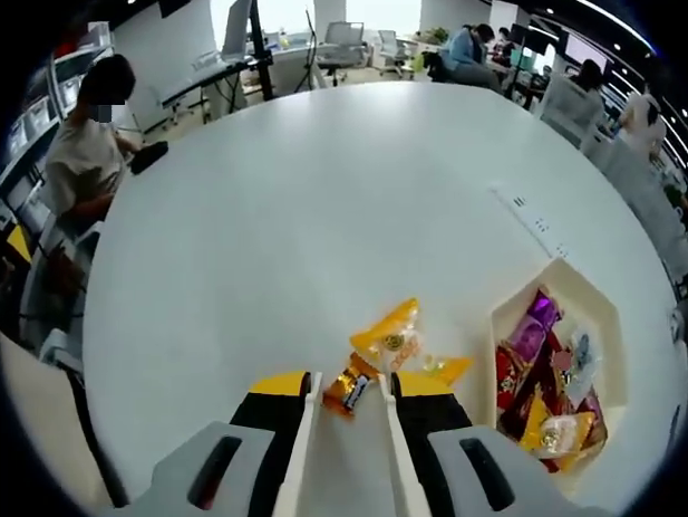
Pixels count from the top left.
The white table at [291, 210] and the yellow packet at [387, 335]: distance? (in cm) approx 15.3 cm
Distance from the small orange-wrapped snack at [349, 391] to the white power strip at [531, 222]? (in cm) About 27.0 cm.
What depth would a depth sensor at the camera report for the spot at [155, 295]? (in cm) That's 18.2 cm.
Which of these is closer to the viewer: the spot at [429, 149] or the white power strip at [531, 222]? The white power strip at [531, 222] is closer to the camera.
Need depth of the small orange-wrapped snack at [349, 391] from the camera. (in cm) The small orange-wrapped snack at [349, 391] sits about 13.4 cm away.
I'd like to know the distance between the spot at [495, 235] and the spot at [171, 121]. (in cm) It comes to 457.5 cm.
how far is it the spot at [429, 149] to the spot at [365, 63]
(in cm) 460.5 cm
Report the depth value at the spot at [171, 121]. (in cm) 267.6 cm.
